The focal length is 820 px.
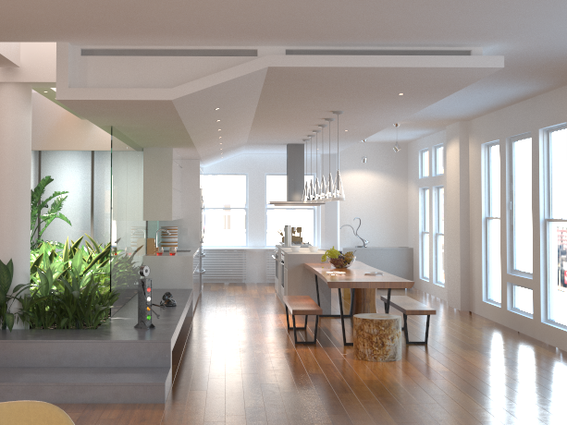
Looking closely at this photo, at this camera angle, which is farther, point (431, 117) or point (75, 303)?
point (431, 117)

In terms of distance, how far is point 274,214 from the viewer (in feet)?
53.4

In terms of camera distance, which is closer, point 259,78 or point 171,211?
point 259,78

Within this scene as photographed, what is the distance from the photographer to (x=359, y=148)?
51.6 feet

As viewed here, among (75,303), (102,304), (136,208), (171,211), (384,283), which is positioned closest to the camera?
(75,303)

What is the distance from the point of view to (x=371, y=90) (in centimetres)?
748

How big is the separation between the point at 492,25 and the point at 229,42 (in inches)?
74.8

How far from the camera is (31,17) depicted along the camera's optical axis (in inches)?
208

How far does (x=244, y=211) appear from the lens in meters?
16.2

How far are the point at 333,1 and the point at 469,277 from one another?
7608 millimetres

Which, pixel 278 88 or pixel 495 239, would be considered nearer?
pixel 278 88

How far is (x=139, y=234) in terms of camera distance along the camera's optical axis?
10559mm

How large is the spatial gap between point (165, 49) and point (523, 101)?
500cm

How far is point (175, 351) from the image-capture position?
326 inches

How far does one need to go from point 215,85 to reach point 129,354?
90.1 inches

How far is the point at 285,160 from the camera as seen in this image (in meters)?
16.2

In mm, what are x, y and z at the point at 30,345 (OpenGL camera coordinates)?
(-2057, -1078, -6595)

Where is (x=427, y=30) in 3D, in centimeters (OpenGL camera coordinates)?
(102, 129, -585)

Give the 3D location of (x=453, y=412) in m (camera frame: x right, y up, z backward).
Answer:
(1.20, -1.41, -5.94)

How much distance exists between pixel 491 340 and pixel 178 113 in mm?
4495

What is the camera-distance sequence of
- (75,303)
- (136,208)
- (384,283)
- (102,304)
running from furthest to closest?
(136,208)
(384,283)
(102,304)
(75,303)

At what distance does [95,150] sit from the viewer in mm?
11467

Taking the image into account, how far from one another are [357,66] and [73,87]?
2.19 m
